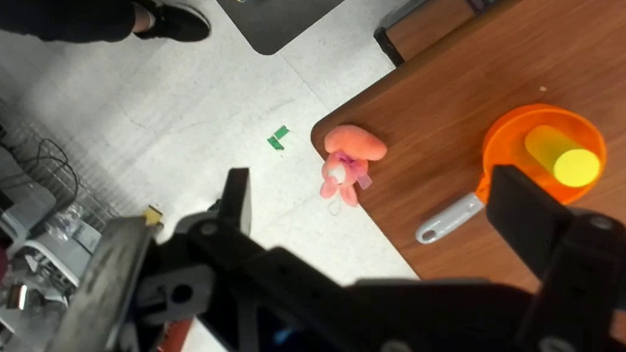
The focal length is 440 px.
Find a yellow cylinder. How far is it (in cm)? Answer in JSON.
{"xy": [570, 162], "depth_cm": 32.5}
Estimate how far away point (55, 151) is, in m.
1.417
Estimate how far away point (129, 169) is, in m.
1.401
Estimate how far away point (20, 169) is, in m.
1.286
